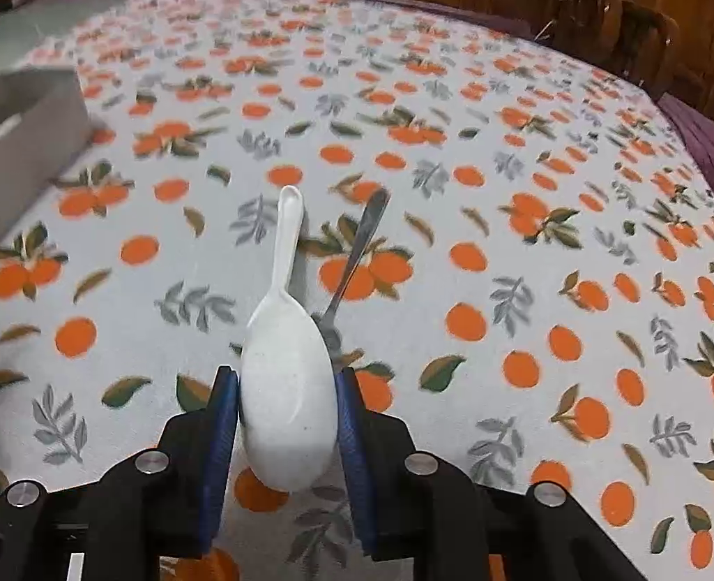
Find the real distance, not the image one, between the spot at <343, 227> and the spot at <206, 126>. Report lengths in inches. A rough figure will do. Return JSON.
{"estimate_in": 5}
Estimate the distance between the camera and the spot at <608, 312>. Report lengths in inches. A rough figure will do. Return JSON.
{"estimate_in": 8}
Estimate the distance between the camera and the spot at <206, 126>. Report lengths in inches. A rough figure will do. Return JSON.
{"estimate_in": 11}
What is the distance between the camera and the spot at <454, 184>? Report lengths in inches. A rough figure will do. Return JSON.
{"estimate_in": 10}
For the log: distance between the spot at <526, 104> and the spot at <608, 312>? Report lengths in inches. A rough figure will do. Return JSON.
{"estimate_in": 10}
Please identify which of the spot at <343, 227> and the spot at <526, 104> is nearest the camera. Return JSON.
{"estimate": "spot at <343, 227>"}
